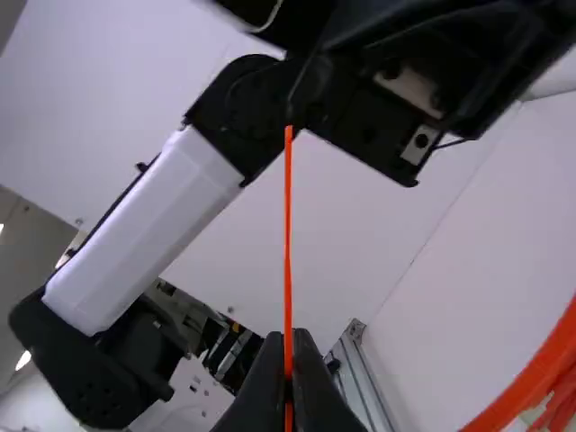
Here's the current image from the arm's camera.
Operator: What's the range from the camera to the point at (184, 188)?
Robot: 23.1 cm
Operator: Need to know if the point at (113, 280) is further from the camera than the point at (263, 353). Reply YES or NO.
Robot: YES
Operator: From where this photo was taken, how far away is the point at (382, 90)?
Robot: 12.8 cm
